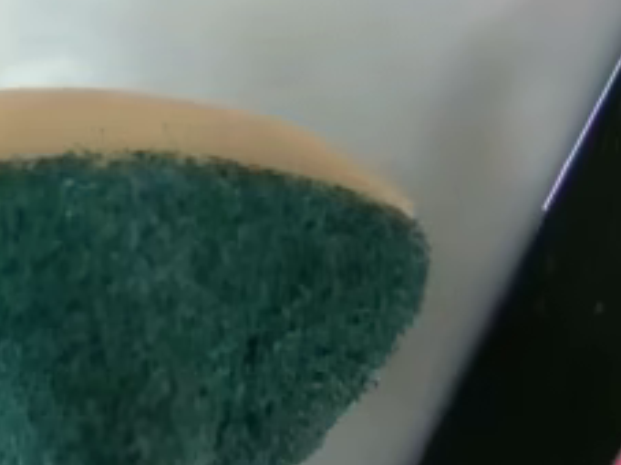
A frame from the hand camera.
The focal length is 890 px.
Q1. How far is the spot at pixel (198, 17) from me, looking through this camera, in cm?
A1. Looks like 16.1 centimetres.

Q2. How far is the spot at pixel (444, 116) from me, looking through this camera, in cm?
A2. Looks like 18.1 centimetres.

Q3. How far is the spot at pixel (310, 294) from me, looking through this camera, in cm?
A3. Looks like 8.4 centimetres.

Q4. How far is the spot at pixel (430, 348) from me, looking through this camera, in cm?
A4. Looks like 19.2 centimetres.

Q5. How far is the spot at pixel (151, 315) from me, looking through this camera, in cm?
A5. Looks like 7.4 centimetres.

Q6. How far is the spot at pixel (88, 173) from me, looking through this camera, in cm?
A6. Looks like 6.9 centimetres.

